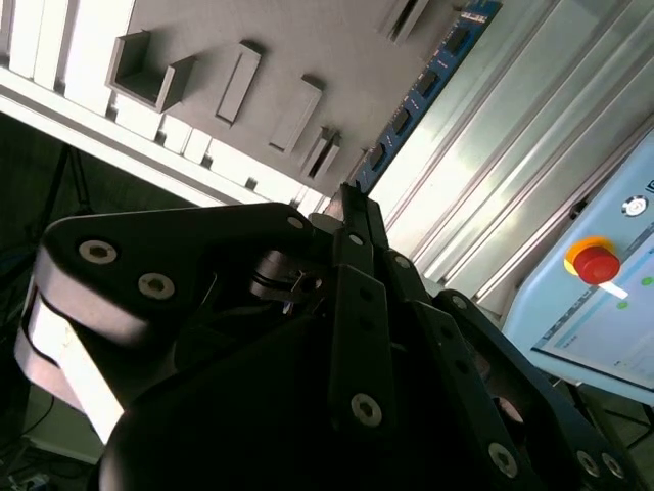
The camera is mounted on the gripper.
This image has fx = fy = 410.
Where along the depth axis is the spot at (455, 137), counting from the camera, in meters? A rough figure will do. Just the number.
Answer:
0.31
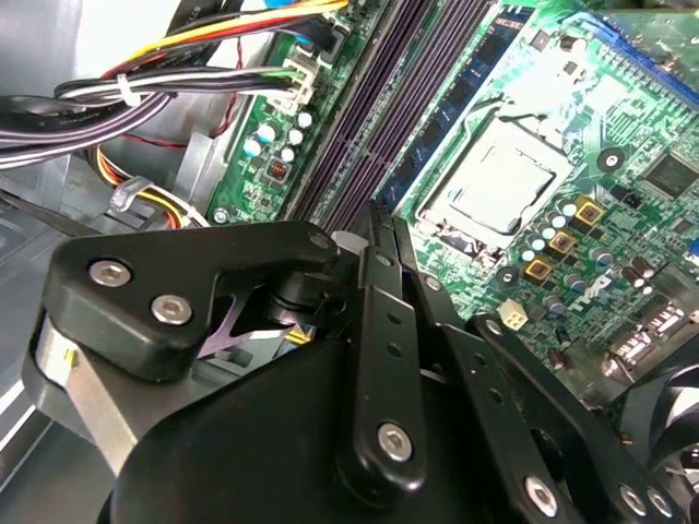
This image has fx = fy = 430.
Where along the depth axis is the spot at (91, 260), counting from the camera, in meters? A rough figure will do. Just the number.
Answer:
0.07
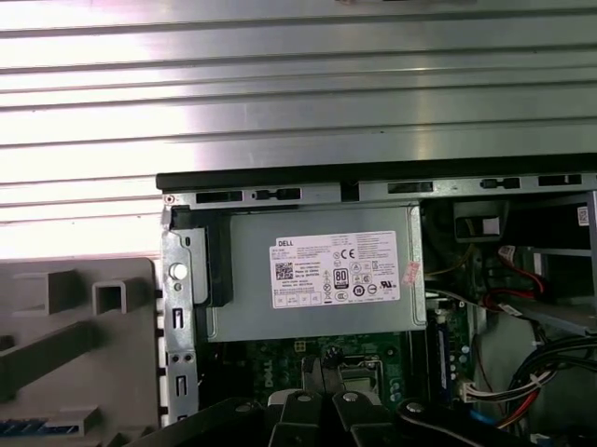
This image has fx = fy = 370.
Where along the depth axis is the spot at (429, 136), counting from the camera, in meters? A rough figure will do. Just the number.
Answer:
0.39
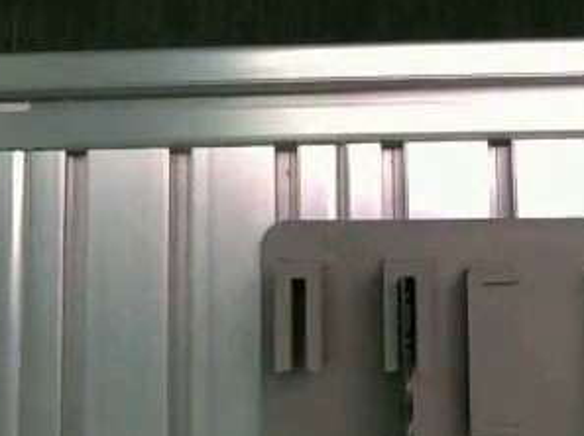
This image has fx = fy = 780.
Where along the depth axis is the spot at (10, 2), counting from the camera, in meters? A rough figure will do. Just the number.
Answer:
1.13
